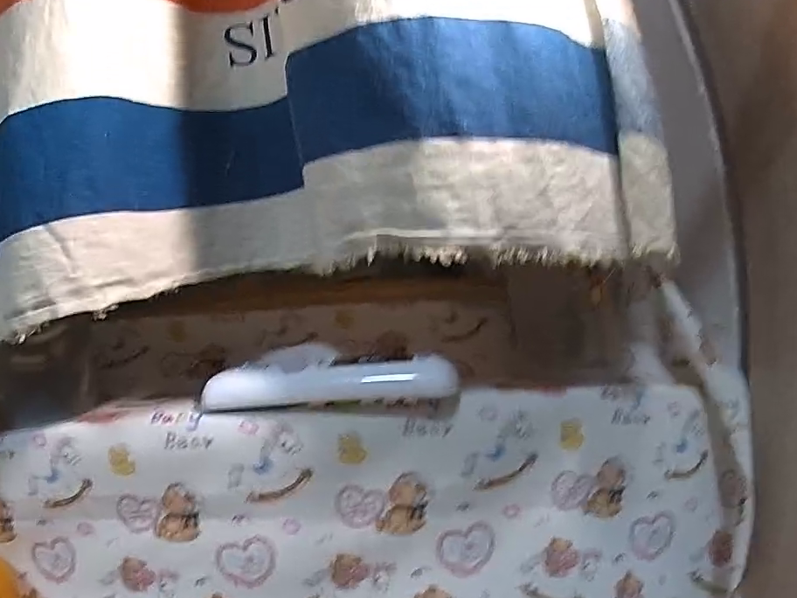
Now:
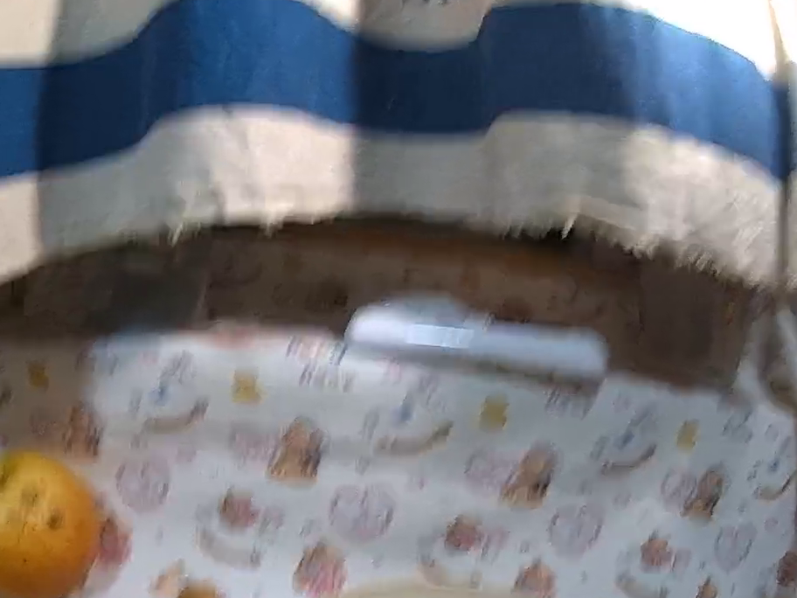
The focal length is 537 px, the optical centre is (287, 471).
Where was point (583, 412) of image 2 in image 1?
[444, 432]
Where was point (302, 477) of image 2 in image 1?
[187, 536]
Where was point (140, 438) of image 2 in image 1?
[44, 517]
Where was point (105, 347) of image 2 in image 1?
[3, 439]
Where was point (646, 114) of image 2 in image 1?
[432, 123]
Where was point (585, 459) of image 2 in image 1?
[459, 477]
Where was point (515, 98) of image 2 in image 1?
[314, 142]
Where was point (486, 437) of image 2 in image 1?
[349, 473]
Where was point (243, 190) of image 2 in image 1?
[71, 287]
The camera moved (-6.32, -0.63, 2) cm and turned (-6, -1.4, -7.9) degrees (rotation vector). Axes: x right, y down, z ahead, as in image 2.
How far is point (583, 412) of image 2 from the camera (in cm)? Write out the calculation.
In image 1: (444, 432)
Lens distortion: too large to triangulate
Depth by eye ≈ 25.9 cm
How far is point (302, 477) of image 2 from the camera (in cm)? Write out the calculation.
In image 1: (187, 536)
Lens distortion: small
With the camera's turn undone = (187, 536) rotated by (6, 1.4, 7.9) degrees = (197, 466)
Parallax in x = 197 − 302 = -105 px
Pixels from centre = 197 − 287 = -90 px
Depth = (focal length × move right − pixels from centre × move ahead) ÷ parallax = (537 × (-6.32) − (-90) × 2) ÷ (-105) = (-3393.84 − (-180)) ÷ (-105) = -3213.84 ÷ (-105) = 30.6 cm
